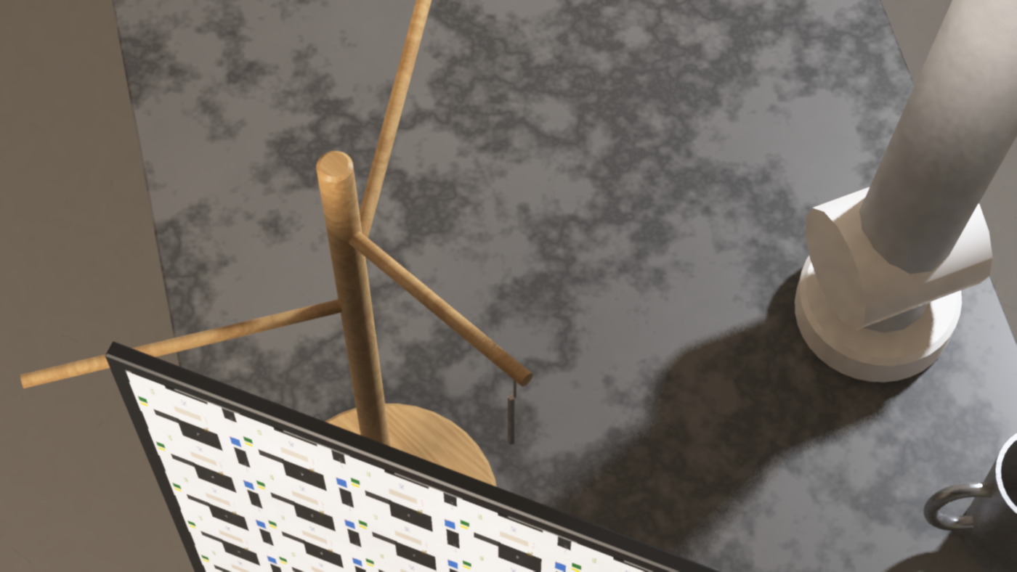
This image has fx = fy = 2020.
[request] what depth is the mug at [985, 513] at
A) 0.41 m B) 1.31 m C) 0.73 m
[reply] B)
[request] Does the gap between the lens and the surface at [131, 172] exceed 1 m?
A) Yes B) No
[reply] A)
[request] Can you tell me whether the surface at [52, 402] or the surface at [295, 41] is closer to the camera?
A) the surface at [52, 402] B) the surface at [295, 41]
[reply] B)
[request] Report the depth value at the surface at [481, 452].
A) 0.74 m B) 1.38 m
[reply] B)
